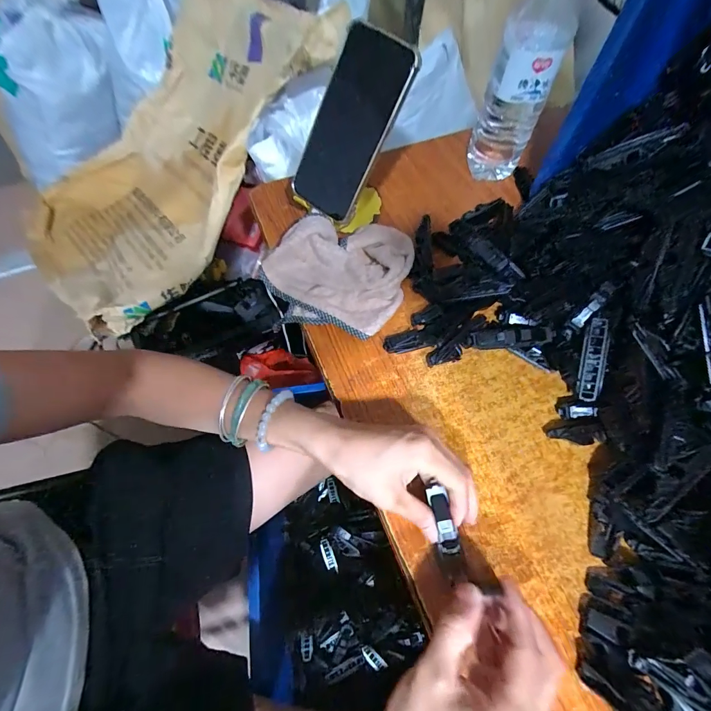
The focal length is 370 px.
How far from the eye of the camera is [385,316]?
382mm

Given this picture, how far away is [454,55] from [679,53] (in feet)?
1.467

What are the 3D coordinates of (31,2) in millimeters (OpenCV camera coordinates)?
(-752, -817, 852)

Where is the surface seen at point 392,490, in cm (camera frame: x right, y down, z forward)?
(2.7, 9.9, 26.8)

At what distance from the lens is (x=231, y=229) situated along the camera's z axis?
2.777 feet

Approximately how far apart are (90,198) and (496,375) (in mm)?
978

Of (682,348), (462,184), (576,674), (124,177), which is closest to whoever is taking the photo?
(576,674)

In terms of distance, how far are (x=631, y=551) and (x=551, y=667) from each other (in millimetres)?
130

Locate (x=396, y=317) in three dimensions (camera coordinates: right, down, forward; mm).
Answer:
(44, -40, 394)

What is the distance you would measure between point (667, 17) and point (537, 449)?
37.2cm

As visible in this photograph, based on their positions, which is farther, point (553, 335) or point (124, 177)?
point (124, 177)

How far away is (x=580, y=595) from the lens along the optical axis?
0.941 feet

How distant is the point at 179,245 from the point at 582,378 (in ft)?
2.383

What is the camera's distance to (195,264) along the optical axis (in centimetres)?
67.5

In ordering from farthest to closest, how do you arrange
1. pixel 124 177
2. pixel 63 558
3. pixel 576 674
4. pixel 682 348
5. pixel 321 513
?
pixel 124 177, pixel 321 513, pixel 63 558, pixel 682 348, pixel 576 674

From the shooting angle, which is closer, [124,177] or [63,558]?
[63,558]

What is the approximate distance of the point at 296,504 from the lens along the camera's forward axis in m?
0.802

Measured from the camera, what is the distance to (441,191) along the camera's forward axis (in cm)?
47.7

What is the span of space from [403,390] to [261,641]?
1.998ft

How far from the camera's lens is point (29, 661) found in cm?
27.7

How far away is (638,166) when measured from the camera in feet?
1.179

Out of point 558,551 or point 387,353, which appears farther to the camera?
point 387,353

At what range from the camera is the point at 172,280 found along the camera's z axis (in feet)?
2.213
